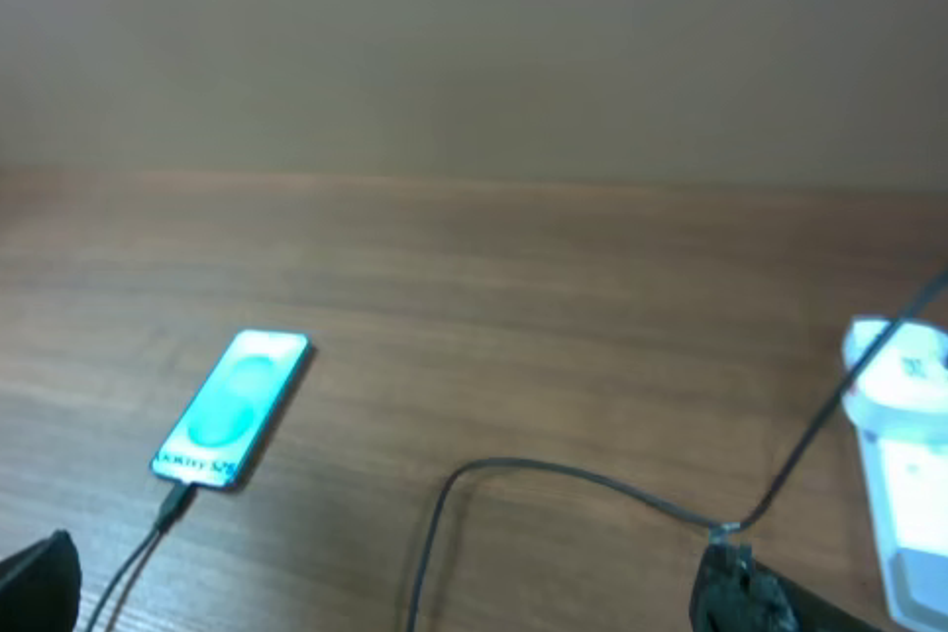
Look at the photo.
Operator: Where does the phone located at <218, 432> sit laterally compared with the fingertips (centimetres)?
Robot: 12.3 centimetres to the left
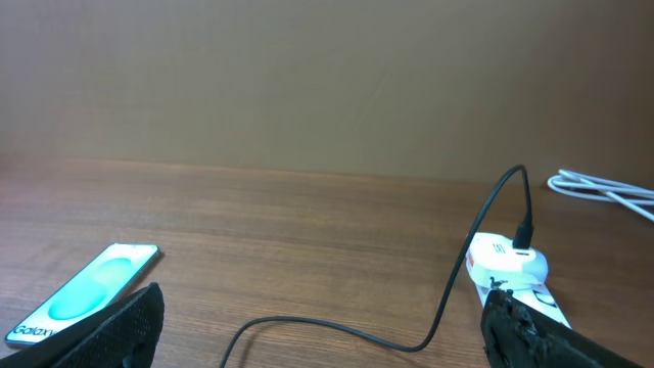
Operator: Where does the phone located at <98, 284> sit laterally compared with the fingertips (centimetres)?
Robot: 24.3 centimetres to the left
